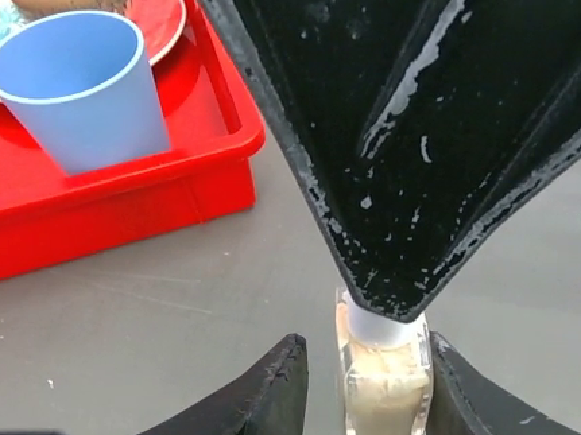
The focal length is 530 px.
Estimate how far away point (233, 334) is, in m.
0.34
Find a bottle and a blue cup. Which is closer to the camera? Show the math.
Bottle: at (386, 358), depth ≈ 11.3 cm
Blue cup: at (72, 74), depth ≈ 33.9 cm
Depths: 11.3 < 33.9
Closer: bottle
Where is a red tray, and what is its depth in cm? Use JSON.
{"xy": [3, 216], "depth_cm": 31.0}
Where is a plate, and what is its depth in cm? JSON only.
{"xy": [158, 11], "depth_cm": 52.4}
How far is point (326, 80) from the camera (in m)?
0.07
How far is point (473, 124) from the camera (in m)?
0.07
